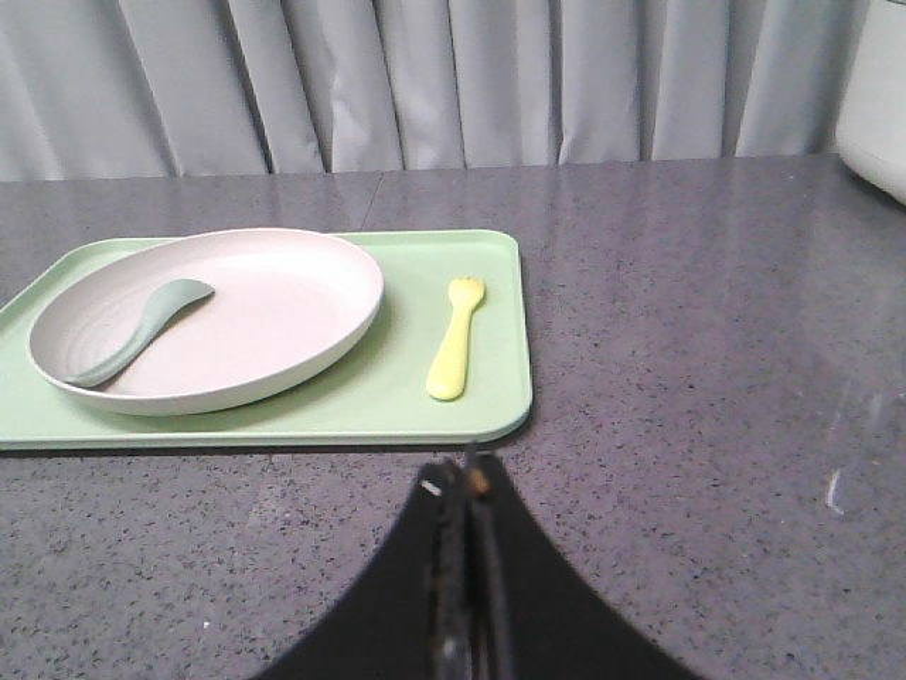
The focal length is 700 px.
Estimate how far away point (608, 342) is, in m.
0.457
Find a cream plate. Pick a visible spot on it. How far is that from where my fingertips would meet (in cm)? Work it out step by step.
Where the fingertips would meet: pixel (466, 515), depth ≈ 11.7 cm
Cream plate: pixel (297, 293), depth ≈ 52.6 cm
Forward = object depth − fingertip depth = 52.6 − 11.7 = 40.9 cm
Right of the fingertips ≈ -11.6 cm
Down from the fingertips ≈ -5.4 cm
Straight-line distance = √(forward² + right² + down²) = √(40.9² + (-11.6)² + (-5.4)²) = 42.9 cm
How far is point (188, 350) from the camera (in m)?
0.465
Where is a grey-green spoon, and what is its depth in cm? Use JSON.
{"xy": [177, 293], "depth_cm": 50.3}
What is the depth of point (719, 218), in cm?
61.9
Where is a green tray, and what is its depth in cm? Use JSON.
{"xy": [370, 400], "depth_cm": 41.3}
